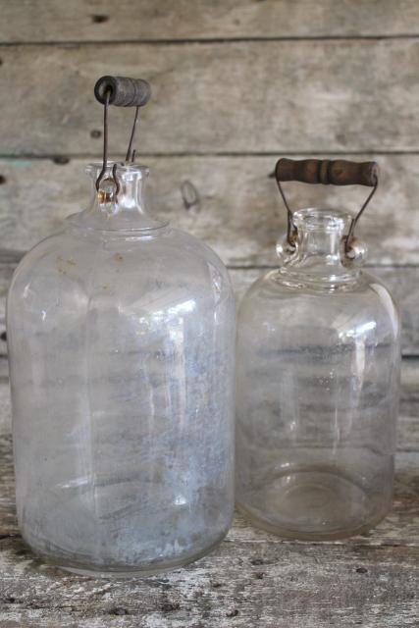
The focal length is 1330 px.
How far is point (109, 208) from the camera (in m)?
0.977
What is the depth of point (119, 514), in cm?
97.6
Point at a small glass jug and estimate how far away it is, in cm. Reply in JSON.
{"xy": [122, 388], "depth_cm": 98.1}
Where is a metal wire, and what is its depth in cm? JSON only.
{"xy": [104, 139], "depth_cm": 93.0}
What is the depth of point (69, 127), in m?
1.209
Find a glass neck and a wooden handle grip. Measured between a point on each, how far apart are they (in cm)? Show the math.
Glass neck: pixel (118, 199), depth: about 97.6 cm
Wooden handle grip: pixel (328, 172), depth: about 102.7 cm
Offset in the image plane: about 16.1 cm
Depth offset = 102.7 - 97.6 = 5.1 cm
Total distance = sqrt(offset in the image plane^2 + depth offset^2) = sqrt(16.1^2 + 5.1^2) = 16.9 cm
